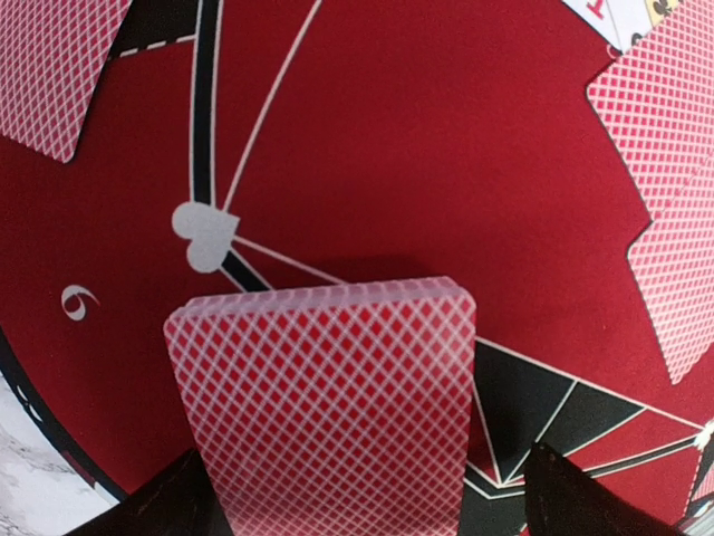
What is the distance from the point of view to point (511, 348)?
0.090 m

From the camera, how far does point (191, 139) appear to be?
73mm

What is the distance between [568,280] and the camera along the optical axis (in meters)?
0.086

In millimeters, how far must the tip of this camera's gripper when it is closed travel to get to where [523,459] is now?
50

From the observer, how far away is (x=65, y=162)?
0.071m

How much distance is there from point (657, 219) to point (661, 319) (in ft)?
0.106

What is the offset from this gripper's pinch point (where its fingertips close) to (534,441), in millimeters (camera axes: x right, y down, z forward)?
(51, -3, 6)

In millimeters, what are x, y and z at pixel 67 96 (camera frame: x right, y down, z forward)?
(-73, -44, 66)

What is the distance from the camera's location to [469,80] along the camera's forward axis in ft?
0.240

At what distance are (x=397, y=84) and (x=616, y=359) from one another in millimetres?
97

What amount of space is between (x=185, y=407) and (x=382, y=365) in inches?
1.74

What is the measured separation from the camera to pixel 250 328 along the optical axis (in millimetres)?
70

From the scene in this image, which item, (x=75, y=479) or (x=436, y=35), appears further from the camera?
(x=75, y=479)

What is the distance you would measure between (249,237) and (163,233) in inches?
0.82

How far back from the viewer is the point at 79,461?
0.094m

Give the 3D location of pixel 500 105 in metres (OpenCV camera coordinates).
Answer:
(0.030, -0.038, 0.075)

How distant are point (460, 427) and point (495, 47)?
0.284ft

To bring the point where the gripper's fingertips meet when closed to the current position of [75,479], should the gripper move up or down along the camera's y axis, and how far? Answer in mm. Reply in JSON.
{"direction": "down", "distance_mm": 22}

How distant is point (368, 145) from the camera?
7.6 cm

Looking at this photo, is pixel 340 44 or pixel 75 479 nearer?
pixel 340 44

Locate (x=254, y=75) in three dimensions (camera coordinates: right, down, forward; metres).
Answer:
(-0.023, -0.042, 0.070)

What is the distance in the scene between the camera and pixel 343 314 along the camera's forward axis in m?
0.070

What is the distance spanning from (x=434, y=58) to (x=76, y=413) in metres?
0.139

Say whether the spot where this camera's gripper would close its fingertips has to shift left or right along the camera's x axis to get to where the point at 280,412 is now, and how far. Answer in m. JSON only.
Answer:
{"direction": "left", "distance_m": 0.019}
